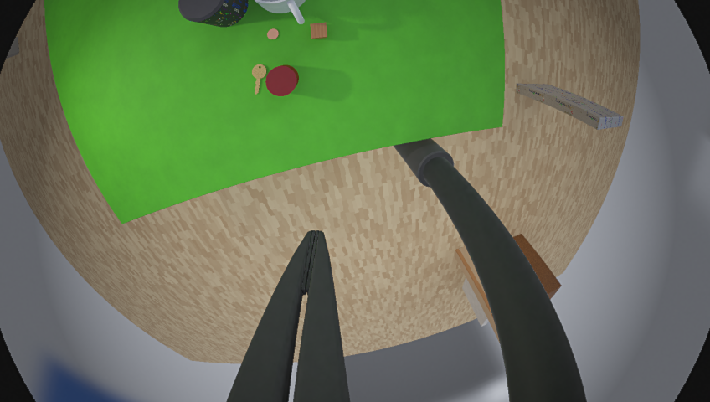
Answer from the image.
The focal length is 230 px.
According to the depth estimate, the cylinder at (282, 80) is 31.6 centimetres from the camera.
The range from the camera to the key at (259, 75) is 33.6 centimetres.
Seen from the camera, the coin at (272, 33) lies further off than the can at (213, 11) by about 11.3 centimetres.
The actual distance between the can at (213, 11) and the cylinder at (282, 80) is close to 15.4 centimetres.
